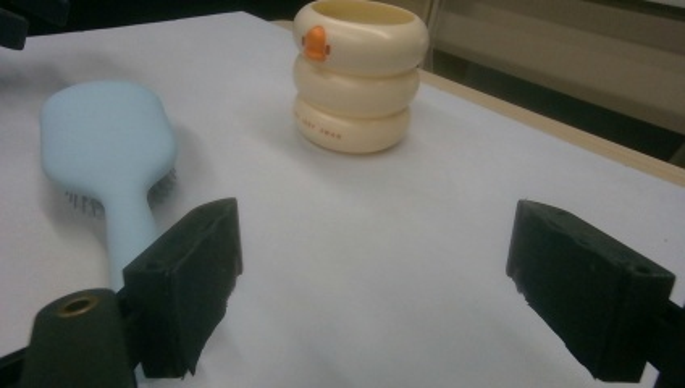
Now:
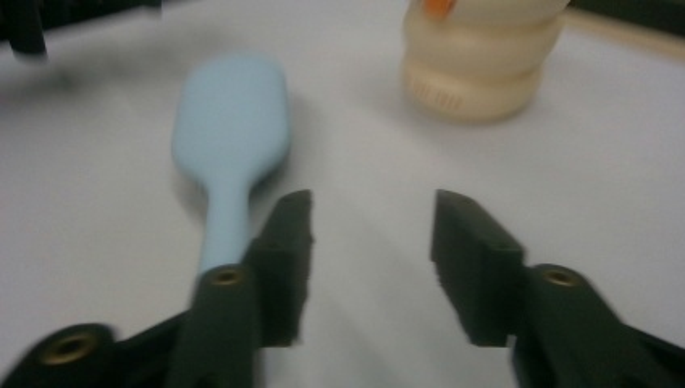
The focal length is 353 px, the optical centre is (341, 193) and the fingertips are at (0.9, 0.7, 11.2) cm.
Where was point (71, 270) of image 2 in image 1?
out of view
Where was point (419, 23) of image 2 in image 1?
[304, 67]
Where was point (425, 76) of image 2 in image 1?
[311, 113]
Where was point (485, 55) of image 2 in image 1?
[361, 95]
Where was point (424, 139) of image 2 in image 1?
[309, 170]
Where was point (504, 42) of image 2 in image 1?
[376, 85]
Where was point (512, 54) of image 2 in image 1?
[380, 97]
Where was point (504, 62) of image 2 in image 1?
[375, 103]
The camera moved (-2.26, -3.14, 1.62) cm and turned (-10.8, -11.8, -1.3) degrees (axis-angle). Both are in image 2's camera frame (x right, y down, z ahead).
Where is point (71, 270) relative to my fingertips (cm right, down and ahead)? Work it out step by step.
Same point in image 1: out of view, so can't triangulate
Estimated depth ≈ 17.1 cm
Right of the camera ≈ -13.3 cm
Down from the camera ≈ 3.8 cm
Offset = (right, down, depth) − fingertips = (-13.3, 3.8, 17.1) − (0.9, 0.7, 11.2) = (-14.2, 3.1, 5.9) cm
Between the fingers? no
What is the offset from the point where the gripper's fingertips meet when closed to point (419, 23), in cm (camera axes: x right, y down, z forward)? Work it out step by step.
Same point in image 1: (304, 67)
Lens distortion: small
Corrected for the turn = (304, 67) rotated by (10.8, 11.8, 1.3) degrees = (381, -15)
Parallax in x = 381 − 419 = -38 px
Pixels from centre = 381 − 341 = 40 px
Depth = (focal length × move right − pixels from centre × move ahead) ÷ parallax = (353 × (-2.26) − 40 × 1.62) ÷ (-38) = (-797.78 − 64.8) ÷ (-38) = -862.58 ÷ (-38) = 22.7 cm
Right of the camera ≈ 5.0 cm
Down from the camera ≈ -11.1 cm
Offset = (right, down, depth) − fingertips = (5.0, -11.1, 22.7) − (0.9, 0.7, 11.2) = (4.1, -11.8, 11.5) cm
Between the fingers? no
